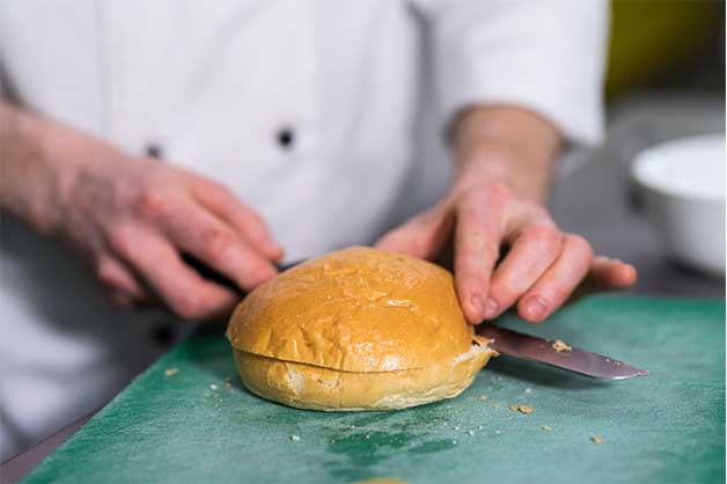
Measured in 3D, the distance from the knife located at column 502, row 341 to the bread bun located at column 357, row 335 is 3.1 inches.
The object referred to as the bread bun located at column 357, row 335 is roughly 4.3 inches long.
